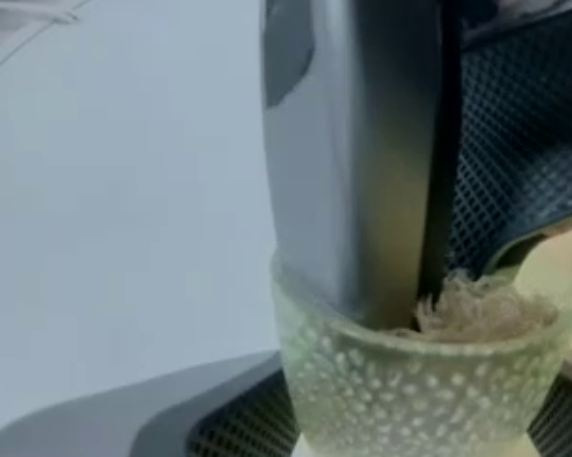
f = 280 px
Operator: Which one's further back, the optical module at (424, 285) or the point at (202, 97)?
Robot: no optical module in this image
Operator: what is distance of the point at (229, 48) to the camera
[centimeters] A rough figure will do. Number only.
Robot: 76
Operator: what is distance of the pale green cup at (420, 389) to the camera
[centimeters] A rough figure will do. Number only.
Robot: 6
